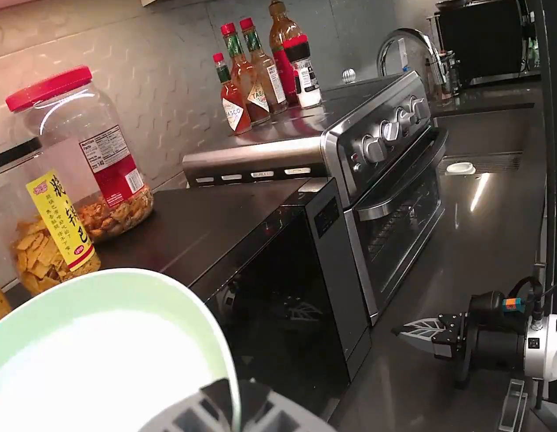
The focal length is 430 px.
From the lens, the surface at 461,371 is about 50.4cm away.
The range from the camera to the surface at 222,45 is 98.3cm.
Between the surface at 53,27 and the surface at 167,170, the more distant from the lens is the surface at 167,170.
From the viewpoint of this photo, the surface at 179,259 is 46.6cm away.
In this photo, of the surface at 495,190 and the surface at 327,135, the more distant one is the surface at 495,190.
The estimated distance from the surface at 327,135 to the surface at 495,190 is 69.5cm.
